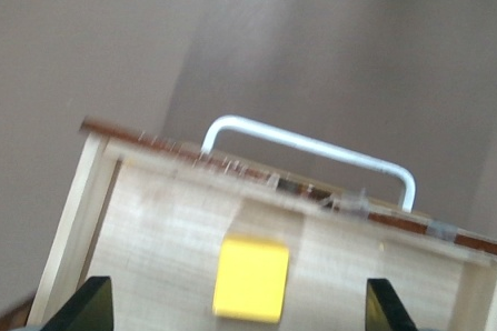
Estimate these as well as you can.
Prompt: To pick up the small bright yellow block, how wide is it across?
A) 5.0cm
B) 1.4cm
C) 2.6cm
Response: A

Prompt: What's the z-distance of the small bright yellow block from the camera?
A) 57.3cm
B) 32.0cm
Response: B

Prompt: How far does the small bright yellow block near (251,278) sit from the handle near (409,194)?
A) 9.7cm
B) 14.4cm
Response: B

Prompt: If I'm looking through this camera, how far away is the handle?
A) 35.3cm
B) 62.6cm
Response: A

